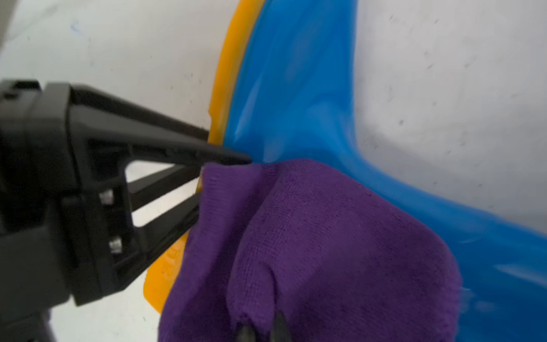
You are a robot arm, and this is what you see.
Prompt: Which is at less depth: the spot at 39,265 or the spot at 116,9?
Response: spot at 39,265

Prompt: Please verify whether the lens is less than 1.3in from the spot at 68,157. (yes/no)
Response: No.

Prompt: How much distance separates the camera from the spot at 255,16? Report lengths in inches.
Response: 5.1

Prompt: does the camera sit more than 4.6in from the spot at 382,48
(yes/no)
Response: Yes.

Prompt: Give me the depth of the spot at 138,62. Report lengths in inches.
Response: 9.6

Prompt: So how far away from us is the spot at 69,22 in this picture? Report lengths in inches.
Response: 10.9

